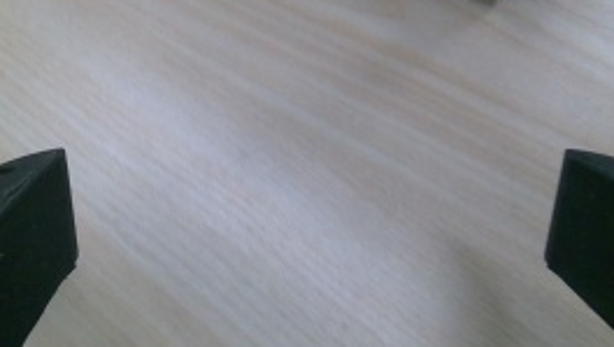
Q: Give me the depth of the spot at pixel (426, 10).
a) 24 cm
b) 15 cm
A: b)
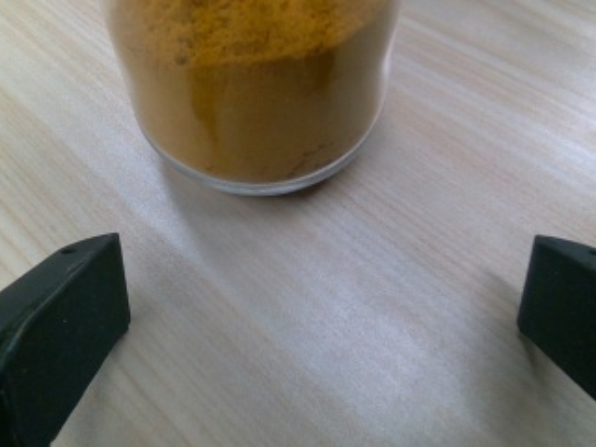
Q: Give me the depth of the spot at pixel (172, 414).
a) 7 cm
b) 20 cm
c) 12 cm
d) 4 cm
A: c)
